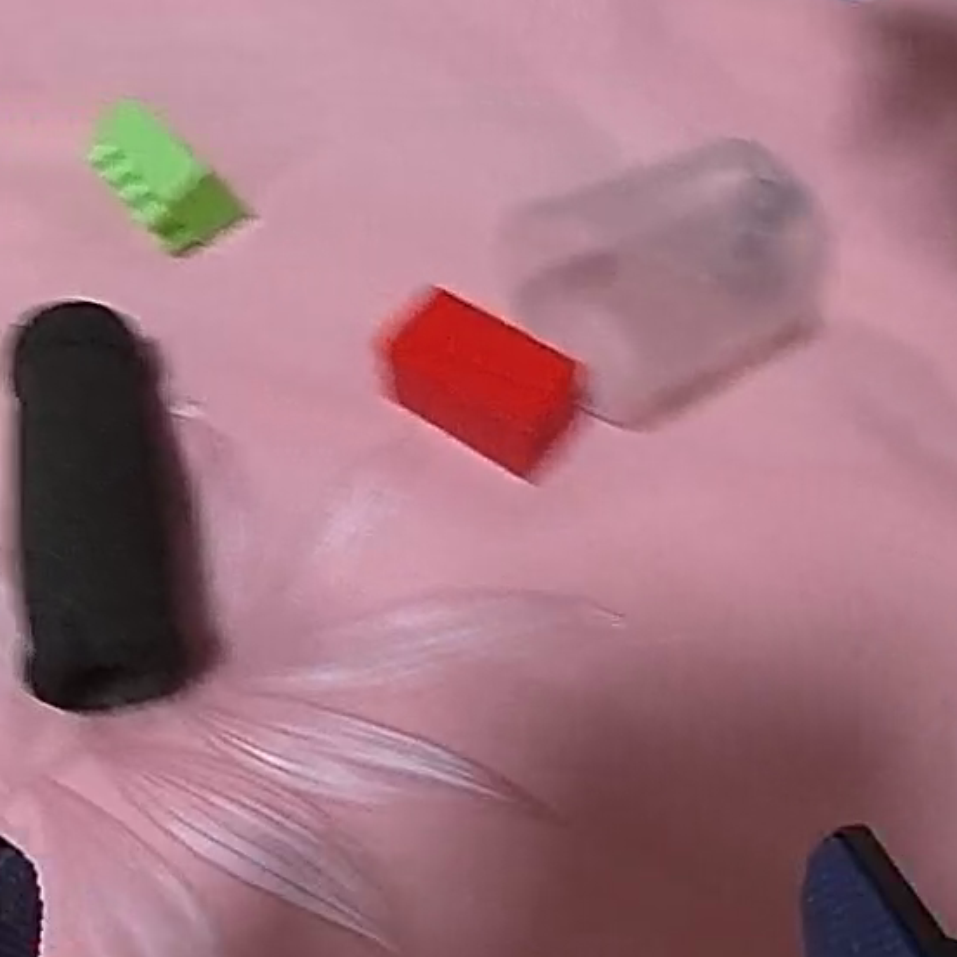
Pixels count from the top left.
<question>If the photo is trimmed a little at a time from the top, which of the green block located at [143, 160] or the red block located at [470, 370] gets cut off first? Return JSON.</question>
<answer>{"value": "the green block"}</answer>
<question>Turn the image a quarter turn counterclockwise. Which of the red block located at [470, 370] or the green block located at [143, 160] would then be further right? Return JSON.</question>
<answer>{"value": "the red block"}</answer>
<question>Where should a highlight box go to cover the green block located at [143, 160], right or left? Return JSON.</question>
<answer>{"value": "left"}</answer>
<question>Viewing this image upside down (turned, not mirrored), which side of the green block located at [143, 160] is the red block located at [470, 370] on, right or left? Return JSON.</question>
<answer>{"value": "left"}</answer>
